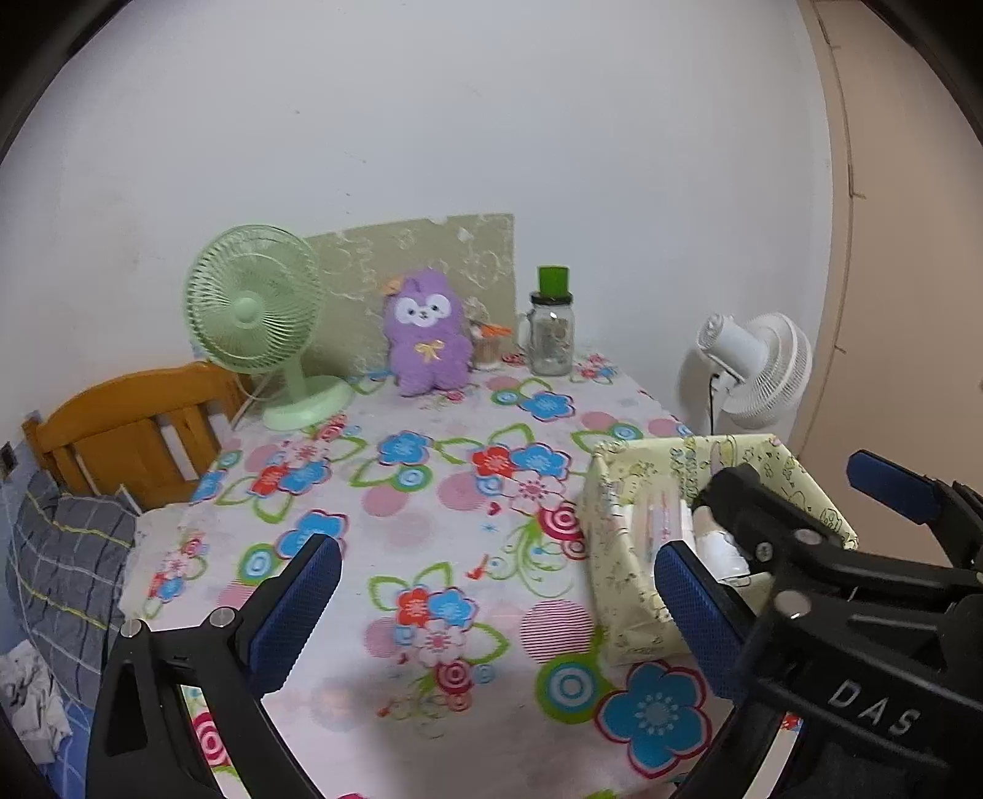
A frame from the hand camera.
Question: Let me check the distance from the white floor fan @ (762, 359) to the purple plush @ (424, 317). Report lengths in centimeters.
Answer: 71.5 cm

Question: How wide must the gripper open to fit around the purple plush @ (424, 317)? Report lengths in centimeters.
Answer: 12.8 cm

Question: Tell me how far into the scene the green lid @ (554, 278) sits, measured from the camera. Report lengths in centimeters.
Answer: 57.9 cm

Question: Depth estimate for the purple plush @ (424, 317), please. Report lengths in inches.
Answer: 23.6 in

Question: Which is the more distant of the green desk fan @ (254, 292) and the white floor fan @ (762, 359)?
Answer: the white floor fan

